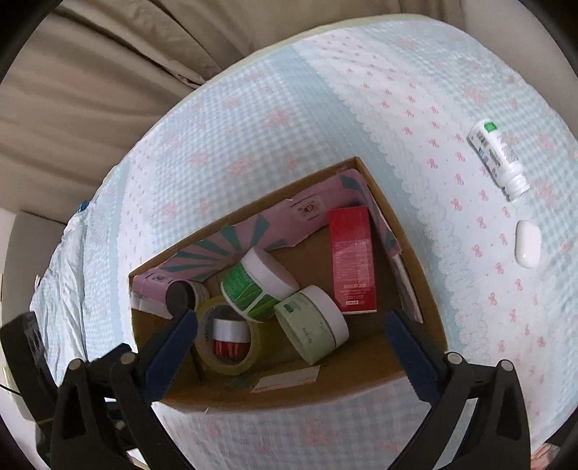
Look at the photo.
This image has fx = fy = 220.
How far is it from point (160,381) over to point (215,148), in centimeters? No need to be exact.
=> 40 centimetres
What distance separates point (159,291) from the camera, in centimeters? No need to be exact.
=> 26 centimetres
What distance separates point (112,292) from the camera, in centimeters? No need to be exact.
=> 41 centimetres
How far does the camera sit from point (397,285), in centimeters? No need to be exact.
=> 20 centimetres
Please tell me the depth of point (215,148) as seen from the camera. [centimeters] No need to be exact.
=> 37 centimetres
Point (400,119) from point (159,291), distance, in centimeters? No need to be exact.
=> 42 centimetres
